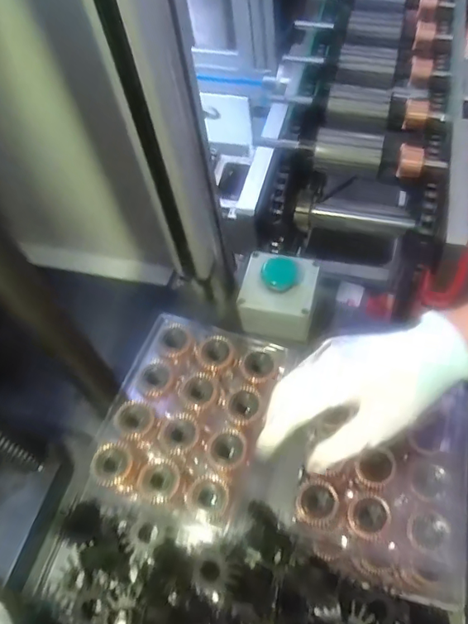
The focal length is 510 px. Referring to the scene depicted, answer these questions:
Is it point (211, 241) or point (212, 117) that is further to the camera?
point (212, 117)

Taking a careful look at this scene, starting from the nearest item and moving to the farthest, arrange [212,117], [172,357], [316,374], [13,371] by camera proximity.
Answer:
[316,374] → [172,357] → [13,371] → [212,117]

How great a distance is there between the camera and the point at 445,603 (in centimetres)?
44.7

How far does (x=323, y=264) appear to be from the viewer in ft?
4.419

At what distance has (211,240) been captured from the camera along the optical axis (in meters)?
0.512

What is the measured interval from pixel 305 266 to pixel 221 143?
65.8 centimetres

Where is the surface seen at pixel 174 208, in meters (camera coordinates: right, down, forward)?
(-0.051, -0.090, 0.446)

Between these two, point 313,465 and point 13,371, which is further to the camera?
point 13,371

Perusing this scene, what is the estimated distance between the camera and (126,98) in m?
0.357

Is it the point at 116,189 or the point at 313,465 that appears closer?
the point at 313,465

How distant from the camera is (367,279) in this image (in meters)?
1.346

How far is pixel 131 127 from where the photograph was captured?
0.381 metres

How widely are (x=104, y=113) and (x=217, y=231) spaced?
0.149 meters

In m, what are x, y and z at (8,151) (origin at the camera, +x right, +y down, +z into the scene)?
(-0.233, -0.167, 0.547)

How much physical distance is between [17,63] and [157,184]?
15.8 cm

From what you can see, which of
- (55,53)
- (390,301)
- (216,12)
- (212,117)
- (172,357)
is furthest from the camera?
(390,301)

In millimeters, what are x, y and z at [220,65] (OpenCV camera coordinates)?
(-24, -463, 945)

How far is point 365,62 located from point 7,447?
645 mm

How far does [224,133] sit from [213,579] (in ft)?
2.964

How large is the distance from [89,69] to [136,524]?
15.29 inches

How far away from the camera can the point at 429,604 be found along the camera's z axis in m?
0.450

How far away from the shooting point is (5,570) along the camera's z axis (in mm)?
463

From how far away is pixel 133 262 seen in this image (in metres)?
0.651
